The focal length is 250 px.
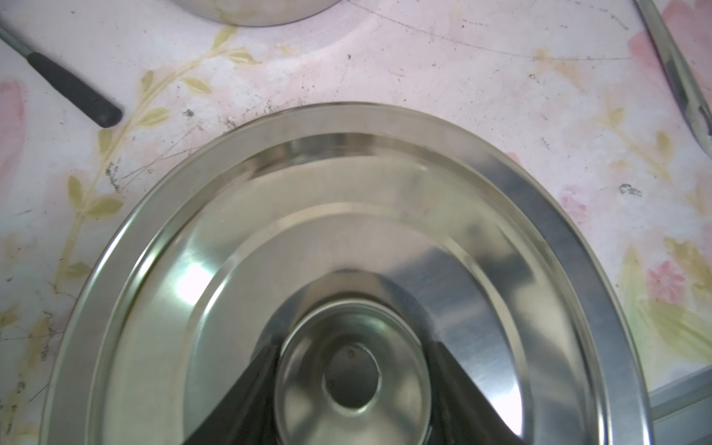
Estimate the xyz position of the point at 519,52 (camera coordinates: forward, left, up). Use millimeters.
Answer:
(210, -142, 130)

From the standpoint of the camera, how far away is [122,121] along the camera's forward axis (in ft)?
0.680

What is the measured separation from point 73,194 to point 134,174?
0.051 m

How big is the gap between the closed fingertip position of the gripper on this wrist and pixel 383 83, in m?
0.193

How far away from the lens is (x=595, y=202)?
0.654ft

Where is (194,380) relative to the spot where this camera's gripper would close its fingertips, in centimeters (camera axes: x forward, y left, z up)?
(1.0, 6.6, -1.4)

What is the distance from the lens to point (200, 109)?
0.208 meters

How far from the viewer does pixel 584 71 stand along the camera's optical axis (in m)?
0.208

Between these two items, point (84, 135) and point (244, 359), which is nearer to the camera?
point (244, 359)

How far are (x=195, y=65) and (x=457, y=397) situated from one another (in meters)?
0.271

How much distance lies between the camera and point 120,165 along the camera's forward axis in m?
0.204

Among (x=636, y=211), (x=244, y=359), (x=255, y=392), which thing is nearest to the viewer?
(x=255, y=392)

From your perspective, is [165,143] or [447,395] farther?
[165,143]

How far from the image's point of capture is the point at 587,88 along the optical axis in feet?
0.680

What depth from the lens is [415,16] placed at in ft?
0.698

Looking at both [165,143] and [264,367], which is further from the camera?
[165,143]

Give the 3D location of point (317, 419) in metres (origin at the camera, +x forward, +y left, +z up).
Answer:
(0.073, 0.010, -0.055)

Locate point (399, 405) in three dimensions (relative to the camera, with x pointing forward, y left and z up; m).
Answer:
(0.073, -0.014, -0.052)

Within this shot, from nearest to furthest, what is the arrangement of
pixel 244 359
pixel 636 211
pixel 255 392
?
pixel 255 392 < pixel 244 359 < pixel 636 211

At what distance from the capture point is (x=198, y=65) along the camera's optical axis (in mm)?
211

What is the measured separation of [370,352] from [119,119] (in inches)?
10.28

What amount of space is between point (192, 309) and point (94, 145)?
0.192 m

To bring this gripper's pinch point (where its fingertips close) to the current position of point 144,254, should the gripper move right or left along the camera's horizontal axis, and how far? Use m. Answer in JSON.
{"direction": "left", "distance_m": 0.098}

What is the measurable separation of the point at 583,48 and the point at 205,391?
343mm

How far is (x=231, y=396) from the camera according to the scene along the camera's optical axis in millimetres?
65

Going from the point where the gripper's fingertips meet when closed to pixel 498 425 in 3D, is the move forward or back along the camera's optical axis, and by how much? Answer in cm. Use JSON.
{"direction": "back", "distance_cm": 3.9}

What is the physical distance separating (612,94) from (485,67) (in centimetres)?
10.7
